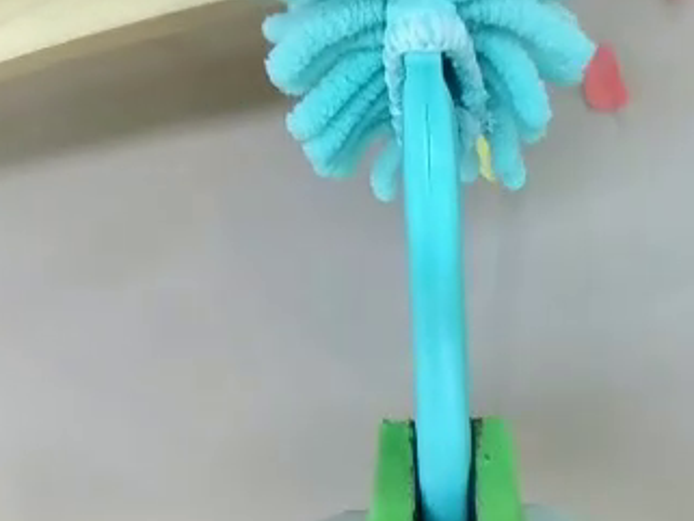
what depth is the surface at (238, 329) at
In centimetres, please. 39.5 centimetres.
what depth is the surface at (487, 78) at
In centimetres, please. 13.9 centimetres.
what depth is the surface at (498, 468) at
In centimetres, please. 12.4 centimetres.
